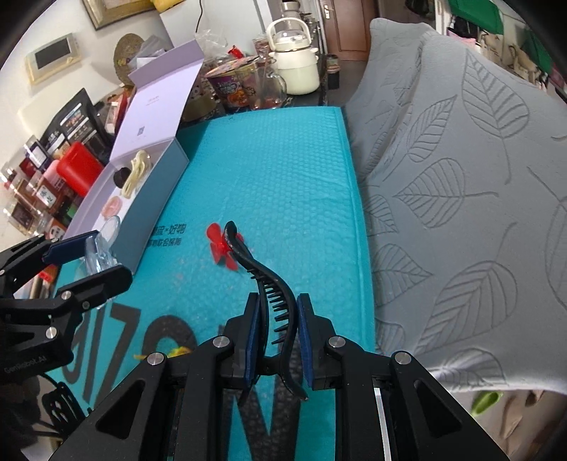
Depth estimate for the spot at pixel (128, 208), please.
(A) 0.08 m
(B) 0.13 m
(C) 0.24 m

C

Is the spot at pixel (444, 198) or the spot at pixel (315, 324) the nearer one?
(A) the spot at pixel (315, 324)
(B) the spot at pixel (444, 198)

A

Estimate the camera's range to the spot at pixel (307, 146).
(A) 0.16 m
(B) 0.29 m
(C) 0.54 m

B

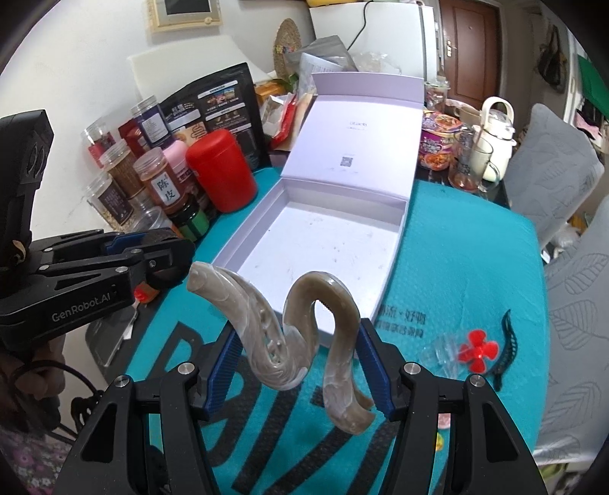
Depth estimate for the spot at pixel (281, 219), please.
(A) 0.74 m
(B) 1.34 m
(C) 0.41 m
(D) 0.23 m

C

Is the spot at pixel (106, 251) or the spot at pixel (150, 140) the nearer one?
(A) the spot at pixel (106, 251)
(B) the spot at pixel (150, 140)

A

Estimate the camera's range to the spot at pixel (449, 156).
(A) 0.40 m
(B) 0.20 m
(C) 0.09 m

A

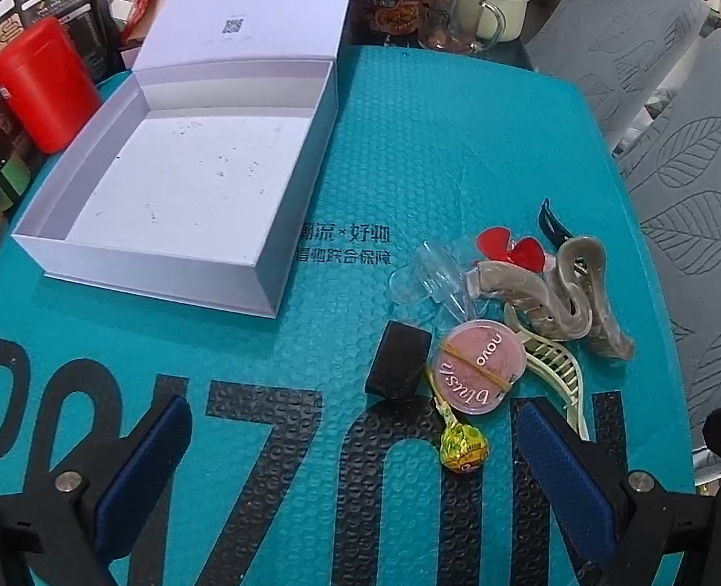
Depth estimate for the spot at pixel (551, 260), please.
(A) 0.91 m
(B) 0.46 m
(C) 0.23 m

C

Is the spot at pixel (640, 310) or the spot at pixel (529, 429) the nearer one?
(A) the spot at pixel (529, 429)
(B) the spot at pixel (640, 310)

A

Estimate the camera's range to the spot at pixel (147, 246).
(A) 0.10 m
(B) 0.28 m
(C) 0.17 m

B

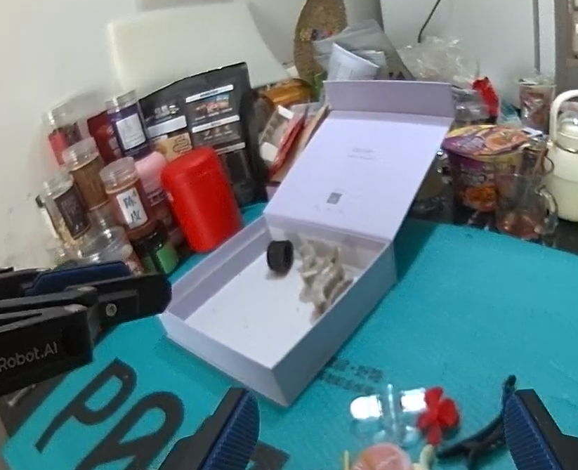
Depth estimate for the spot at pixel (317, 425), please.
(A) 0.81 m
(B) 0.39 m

B

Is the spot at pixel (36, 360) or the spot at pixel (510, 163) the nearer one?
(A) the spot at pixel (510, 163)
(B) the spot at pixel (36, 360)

B

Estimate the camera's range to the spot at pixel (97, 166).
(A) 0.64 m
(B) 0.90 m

A

